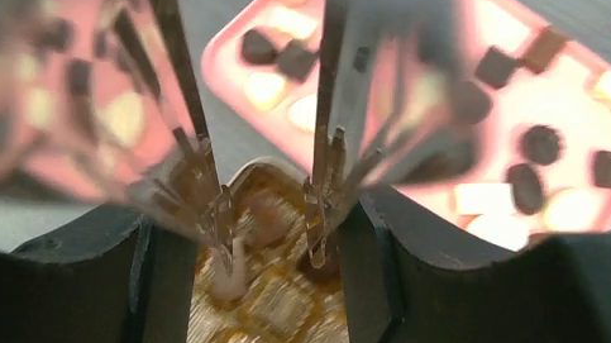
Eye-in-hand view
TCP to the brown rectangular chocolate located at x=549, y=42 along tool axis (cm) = 20.8
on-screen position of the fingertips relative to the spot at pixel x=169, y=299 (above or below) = above
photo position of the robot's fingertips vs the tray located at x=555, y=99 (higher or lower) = lower
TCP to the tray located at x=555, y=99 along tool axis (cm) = 16.5
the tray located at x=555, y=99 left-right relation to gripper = right
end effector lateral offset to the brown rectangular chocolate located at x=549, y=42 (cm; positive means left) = -21.9
